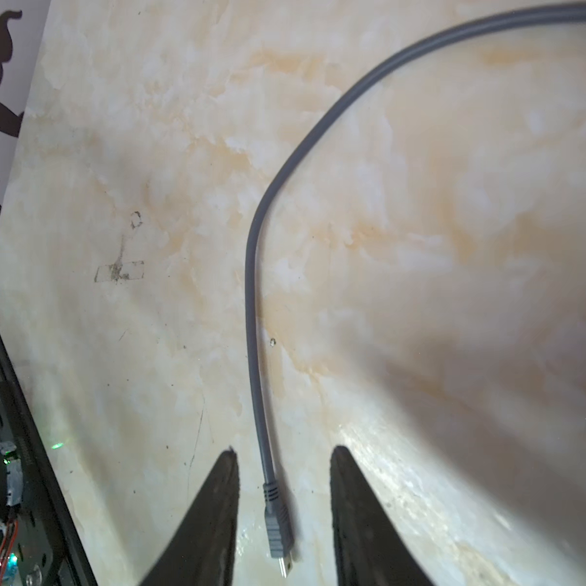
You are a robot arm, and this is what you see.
the small plug at (274, 507) distance (gripper tips) - 66 millimetres
